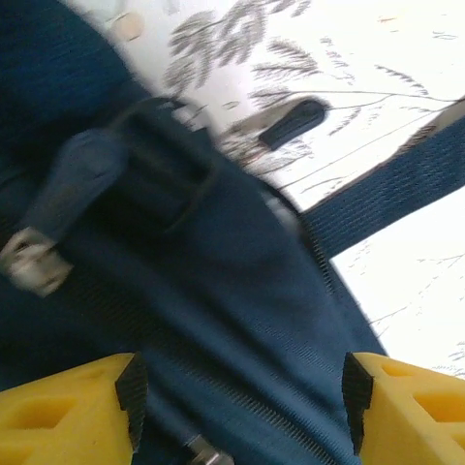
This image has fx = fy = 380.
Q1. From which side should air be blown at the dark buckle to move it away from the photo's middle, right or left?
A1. Right.

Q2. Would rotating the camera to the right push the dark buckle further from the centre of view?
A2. Yes.

